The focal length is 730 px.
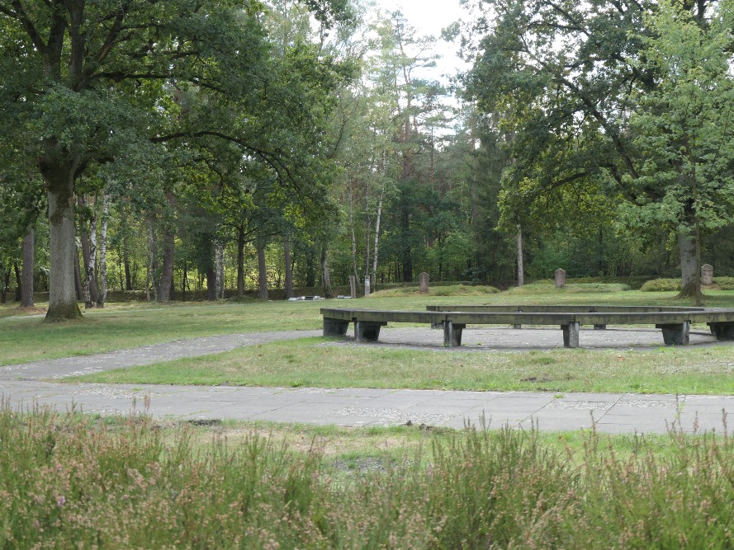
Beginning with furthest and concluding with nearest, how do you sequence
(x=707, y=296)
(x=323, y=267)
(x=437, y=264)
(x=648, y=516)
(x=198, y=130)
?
1. (x=437, y=264)
2. (x=323, y=267)
3. (x=707, y=296)
4. (x=198, y=130)
5. (x=648, y=516)

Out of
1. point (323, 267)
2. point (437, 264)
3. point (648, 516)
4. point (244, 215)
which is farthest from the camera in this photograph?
point (437, 264)

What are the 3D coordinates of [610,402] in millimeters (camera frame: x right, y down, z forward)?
(2206, 1159, 6576)

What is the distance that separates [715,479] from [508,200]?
2922 cm

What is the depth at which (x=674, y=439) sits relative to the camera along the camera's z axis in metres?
3.47

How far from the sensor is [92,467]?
3.43 m

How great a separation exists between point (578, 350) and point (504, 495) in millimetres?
8590

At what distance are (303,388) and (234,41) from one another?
1370 centimetres

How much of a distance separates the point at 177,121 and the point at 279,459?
2151cm

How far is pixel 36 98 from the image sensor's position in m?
19.4

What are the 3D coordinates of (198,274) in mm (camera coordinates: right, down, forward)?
(-15811, -77, 68851)

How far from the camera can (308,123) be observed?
22.3m

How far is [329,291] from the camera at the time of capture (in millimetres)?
49959

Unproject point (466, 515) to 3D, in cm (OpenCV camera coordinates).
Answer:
(40, 96, 289)

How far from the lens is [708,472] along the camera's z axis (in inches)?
119

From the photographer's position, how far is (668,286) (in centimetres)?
4235

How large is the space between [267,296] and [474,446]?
46.4 m

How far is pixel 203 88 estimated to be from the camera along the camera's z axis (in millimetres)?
22278

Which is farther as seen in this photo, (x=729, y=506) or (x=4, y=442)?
(x=4, y=442)

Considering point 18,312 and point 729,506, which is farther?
point 18,312

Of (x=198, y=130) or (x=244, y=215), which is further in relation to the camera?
(x=244, y=215)

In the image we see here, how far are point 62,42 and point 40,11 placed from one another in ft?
3.74

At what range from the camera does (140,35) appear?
21.8 meters
